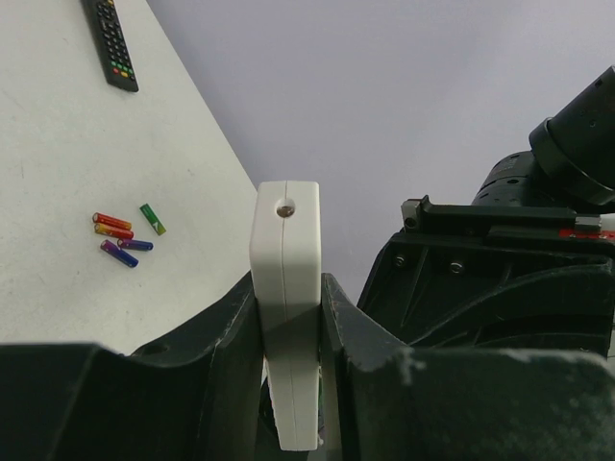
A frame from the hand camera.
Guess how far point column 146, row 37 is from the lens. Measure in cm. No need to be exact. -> 66 centimetres.
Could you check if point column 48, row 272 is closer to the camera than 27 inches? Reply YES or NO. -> YES
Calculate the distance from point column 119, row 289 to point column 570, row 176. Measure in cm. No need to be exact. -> Roughly 41 centimetres.
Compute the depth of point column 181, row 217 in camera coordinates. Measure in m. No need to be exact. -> Roughly 0.54 metres.
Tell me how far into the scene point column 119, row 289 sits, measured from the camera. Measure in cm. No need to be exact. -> It's about 40 centimetres away.
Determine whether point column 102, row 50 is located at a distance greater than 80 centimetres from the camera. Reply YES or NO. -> NO
